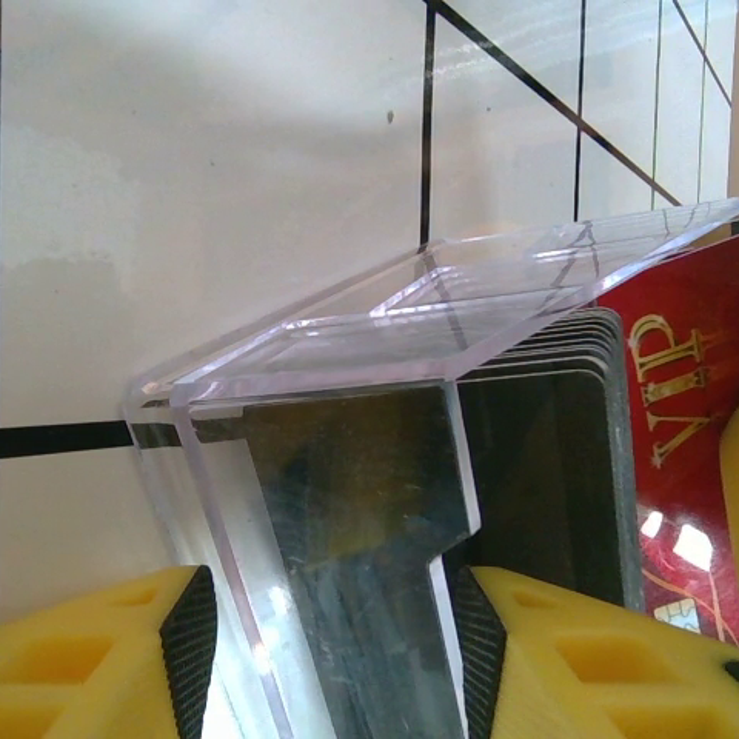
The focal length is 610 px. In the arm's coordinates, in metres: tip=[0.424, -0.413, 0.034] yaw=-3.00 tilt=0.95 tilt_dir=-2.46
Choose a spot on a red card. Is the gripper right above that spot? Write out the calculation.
Red card: pixel (695, 314)
Where the gripper would land: (253, 568)
Gap right in the image ≈ 0.047 m
Gap up in the image ≈ 0.044 m
Image right, in the arm's axes = (cos(yaw), sin(yaw)) = (cos(-3.00), sin(-3.00)) = (-0.990, -0.141)
Image up, in the arm's axes = (-sin(yaw), cos(yaw)) = (0.141, -0.990)
Move = gap right × image right + gap up × image up = 0.047 × (-0.990, -0.141) + 0.044 × (0.141, -0.990) = (-0.040, -0.050) m
New position = tip + move = (0.424, -0.413) + (-0.040, -0.050) = (0.384, -0.463) m
Distance to move = √((-0.040)² + (-0.050)²) = 0.064 m
Lined up (within 0.02 m)? 0.064 ≥ 0.02, so no
